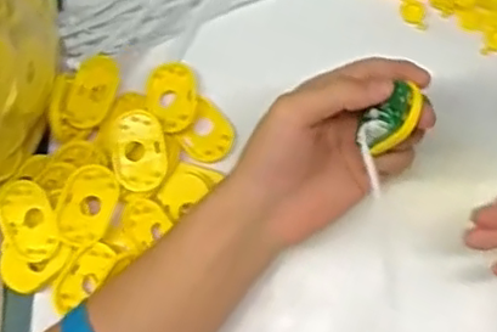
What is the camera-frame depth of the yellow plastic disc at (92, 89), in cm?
53.2
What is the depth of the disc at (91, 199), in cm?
49.5
